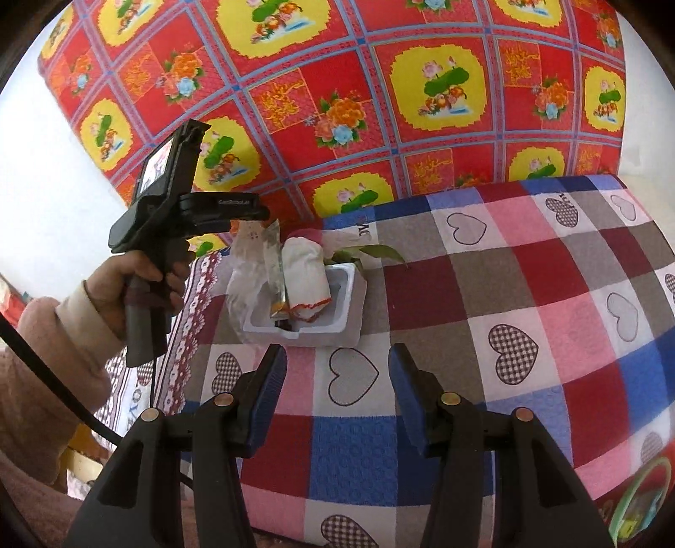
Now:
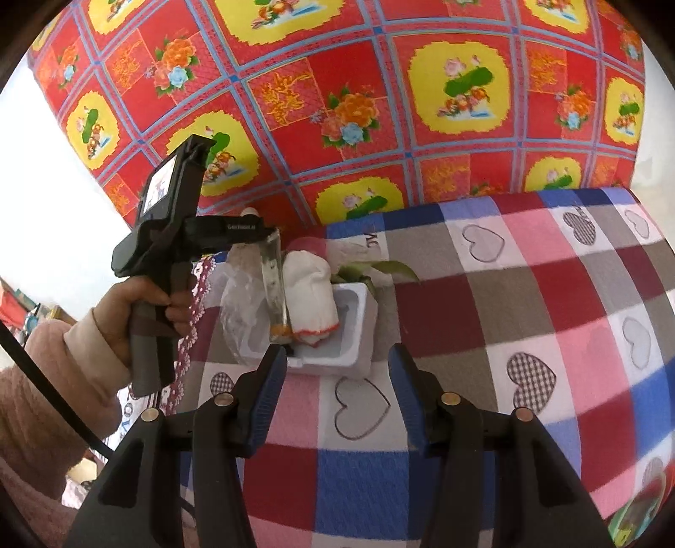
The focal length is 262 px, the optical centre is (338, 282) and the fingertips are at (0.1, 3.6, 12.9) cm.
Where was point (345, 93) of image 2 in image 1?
[334, 98]
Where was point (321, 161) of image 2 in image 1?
[316, 159]
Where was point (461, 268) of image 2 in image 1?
[445, 251]
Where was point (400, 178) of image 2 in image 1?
[389, 172]
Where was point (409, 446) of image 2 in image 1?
[396, 411]
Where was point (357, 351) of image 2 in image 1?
[346, 321]
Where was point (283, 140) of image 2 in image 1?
[281, 142]
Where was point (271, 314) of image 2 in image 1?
[271, 294]
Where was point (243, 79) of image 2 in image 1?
[244, 89]
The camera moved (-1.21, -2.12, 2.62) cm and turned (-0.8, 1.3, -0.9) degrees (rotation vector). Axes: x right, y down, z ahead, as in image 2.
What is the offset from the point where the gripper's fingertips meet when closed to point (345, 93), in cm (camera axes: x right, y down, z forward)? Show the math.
Same point in image 1: (334, 98)
Lens distortion: too large to triangulate
Estimated depth ≈ 19.8 cm
Right of the camera ≈ 0.7 cm
Down from the camera ≈ -17.7 cm
From the fingertips = (right, down, depth) - fingertips = (0.7, -17.7, 19.8) - (0.1, 3.6, 12.9) = (0.6, -21.3, 6.9) cm
Between the fingers? no
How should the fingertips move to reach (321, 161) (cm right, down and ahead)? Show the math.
Same point in image 1: (316, 159)
Lens distortion: small
Without the rotation = (316, 159) rotated by (0.8, -1.3, 0.9) degrees = (312, 154)
Parallax in x = 312 - 321 = -9 px, too small to triangulate
Estimated depth ≈ 25.9 cm
Right of the camera ≈ -1.8 cm
Down from the camera ≈ -13.0 cm
From the fingertips = (right, down, depth) - fingertips = (-1.8, -13.0, 25.9) - (0.1, 3.6, 12.9) = (-1.9, -16.6, 13.0) cm
Between the fingers? no
